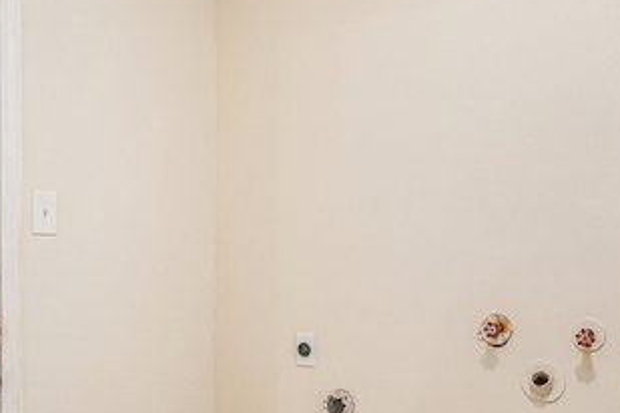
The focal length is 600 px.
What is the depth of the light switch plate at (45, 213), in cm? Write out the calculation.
Edges: (44, 190), (44, 236)
Actual size ≈ 13.3 cm
Size in pixels = 236 - 190 = 46 px
Distance = focal length · actual size / size in pixels = 600 · 13.3 / 46 = 173.5 cm
